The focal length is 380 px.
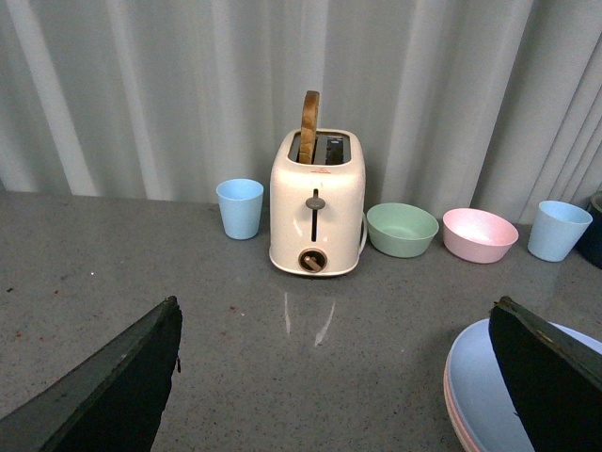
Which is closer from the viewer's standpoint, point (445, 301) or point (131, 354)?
point (131, 354)

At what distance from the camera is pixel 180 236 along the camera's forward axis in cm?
66.1

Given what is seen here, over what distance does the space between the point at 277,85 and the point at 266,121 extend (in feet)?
0.23

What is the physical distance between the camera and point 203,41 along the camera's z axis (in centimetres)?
60.0

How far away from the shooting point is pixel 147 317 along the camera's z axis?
8.7 cm

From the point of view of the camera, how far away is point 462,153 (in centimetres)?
65.4

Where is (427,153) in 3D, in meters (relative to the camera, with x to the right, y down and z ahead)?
(0.237, -0.147, 0.701)

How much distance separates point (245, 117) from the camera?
25.99 inches

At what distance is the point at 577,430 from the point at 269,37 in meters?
0.65

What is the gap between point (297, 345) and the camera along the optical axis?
1.496 feet

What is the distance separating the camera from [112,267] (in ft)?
1.89

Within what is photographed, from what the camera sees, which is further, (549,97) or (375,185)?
(375,185)

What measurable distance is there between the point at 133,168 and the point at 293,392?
1.886 ft

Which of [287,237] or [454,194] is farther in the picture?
[454,194]

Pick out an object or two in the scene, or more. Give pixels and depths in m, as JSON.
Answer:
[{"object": "pink plate", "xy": [451, 403], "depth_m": 0.325}]

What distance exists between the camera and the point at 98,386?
0.07 meters

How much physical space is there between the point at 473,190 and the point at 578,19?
294 millimetres

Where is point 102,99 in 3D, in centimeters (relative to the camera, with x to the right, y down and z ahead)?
(-36.7, -24.6, 69.1)
